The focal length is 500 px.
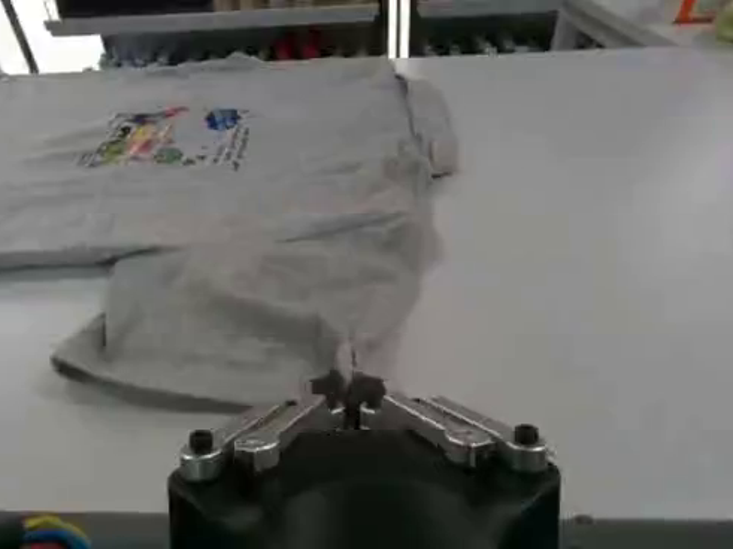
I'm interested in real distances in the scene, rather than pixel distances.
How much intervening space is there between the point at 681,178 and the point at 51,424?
40.2 cm

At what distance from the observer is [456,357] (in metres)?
0.229

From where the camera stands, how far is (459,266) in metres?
0.279

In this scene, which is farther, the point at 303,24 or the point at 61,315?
the point at 303,24

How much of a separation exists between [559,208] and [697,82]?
0.282m

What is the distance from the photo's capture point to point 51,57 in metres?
1.930

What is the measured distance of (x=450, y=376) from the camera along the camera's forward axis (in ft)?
0.724

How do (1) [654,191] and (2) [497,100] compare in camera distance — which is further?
(2) [497,100]

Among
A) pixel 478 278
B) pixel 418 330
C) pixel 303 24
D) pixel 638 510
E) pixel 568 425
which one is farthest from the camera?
pixel 303 24

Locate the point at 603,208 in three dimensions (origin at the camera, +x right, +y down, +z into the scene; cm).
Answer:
(14.9, -4.2, 32.1)

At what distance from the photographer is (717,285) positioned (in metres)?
0.267

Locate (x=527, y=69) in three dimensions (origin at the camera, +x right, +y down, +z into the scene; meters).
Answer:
(0.161, -0.206, 0.509)

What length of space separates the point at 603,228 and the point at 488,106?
0.613 ft

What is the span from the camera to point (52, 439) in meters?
0.197

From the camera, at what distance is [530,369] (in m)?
0.224

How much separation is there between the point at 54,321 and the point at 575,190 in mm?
326

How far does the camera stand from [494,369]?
0.224 meters

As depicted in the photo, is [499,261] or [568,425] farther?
[499,261]

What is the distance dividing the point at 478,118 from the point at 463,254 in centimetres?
18.7

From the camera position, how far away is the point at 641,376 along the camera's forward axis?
0.222 metres

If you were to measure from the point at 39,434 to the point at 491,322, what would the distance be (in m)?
0.210

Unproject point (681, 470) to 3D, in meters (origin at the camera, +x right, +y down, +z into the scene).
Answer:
(0.117, 0.073, 0.188)

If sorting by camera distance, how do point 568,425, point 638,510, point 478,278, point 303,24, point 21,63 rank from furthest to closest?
1. point 21,63
2. point 303,24
3. point 478,278
4. point 568,425
5. point 638,510
